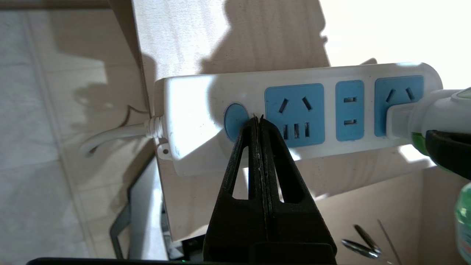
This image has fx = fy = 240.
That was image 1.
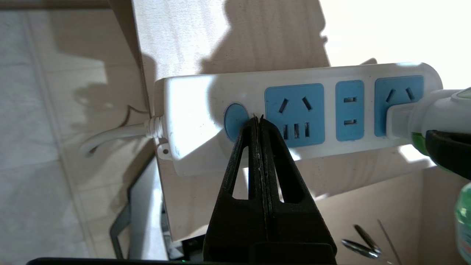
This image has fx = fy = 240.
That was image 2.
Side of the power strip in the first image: right.
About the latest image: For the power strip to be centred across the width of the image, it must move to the left.
